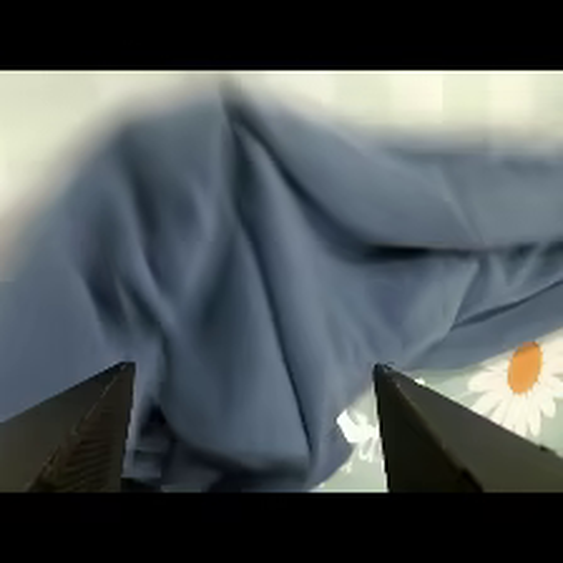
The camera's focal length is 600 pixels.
1. What depth does the camera see the spot at pixel (x=521, y=343) at (millimeters)? Return JSON.
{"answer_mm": 418}
2. For the spot at pixel (x=111, y=94) and the spot at pixel (x=403, y=114), which is farther from the camera? Return JSON.
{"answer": "spot at pixel (x=403, y=114)"}
3. The spot at pixel (x=69, y=338) is how far from the camera (millimeters)? Return JSON.
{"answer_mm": 252}
4. From this vantage point, how far off is the spot at pixel (x=531, y=252) (millimeters)? Return JSON.
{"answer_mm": 405}
5. Find the depth of the spot at pixel (x=184, y=388). Use millimeters. Return JSON.
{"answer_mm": 286}
6. Please tell me the depth of the spot at pixel (x=169, y=204) as seen from the camera. Use millimeters. Return JSON.
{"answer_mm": 265}
7. How far is the spot at pixel (x=169, y=204) located from the spot at pixel (x=184, y=388) (millimeters)? Return JSON.
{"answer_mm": 86}
